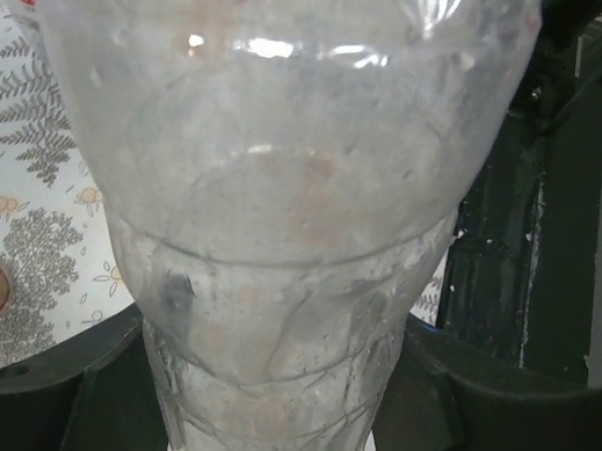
[request] Is the spot at pixel <275, 282> farther from the camera than the spot at pixel <266, 438>?
[reply] no
[request] Which of the spot at pixel <162, 92> or the spot at pixel <472, 358> is the shorter distance from the camera?
[reply] Checking the spot at pixel <162, 92> against the spot at pixel <472, 358>, the one with less depth is the spot at pixel <162, 92>.
[request] Find the distance between the spot at pixel <481, 276> and the camera. I need it in cm.
[reply] The spot at pixel <481, 276> sits 36.1 centimetres from the camera.
[request] Looking at this photo, what's the depth of the spot at pixel <454, 442> in cm?
[reply] In this image, the depth of the spot at pixel <454, 442> is roughly 6.5 centimetres.
